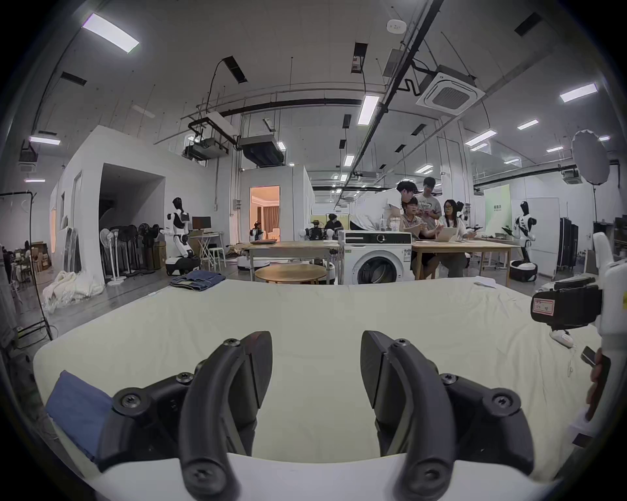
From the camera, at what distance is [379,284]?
1.005 m

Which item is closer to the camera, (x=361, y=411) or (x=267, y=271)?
(x=361, y=411)

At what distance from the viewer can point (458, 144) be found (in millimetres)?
4704

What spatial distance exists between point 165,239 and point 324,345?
198.52 inches

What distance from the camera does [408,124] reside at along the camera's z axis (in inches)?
224.61

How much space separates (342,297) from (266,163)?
6.185 m

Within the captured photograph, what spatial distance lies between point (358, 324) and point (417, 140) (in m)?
9.478

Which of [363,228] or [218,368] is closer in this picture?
[218,368]

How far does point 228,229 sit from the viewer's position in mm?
5633

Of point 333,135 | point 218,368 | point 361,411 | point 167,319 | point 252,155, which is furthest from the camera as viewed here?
point 333,135

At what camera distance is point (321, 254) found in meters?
1.624

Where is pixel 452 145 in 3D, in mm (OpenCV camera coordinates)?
(5058, -3837, 4803)

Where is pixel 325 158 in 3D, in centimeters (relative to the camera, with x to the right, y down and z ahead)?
(55.4, -438.3, 809.9)

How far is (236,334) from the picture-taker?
0.482 metres

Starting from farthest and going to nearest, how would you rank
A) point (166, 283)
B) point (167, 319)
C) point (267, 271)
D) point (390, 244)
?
point (166, 283) > point (267, 271) > point (390, 244) > point (167, 319)

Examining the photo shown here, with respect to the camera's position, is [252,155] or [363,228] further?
[252,155]

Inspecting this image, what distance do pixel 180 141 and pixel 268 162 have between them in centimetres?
311.4

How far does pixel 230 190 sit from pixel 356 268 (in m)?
5.542

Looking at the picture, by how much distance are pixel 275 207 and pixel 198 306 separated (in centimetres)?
625.3

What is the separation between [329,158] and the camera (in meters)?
8.084

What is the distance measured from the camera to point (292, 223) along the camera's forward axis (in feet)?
20.793

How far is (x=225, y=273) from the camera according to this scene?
3.513m

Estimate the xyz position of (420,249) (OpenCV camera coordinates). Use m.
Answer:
(0.913, -0.013, 1.433)
